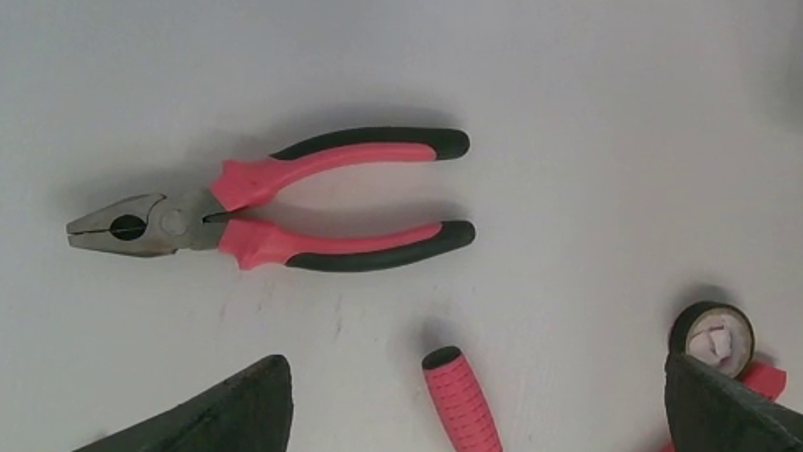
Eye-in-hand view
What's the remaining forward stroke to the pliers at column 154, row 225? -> Approximately 9.8 centimeters.
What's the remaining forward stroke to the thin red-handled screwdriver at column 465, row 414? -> Approximately 5.8 centimeters.
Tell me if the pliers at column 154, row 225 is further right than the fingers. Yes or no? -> No.
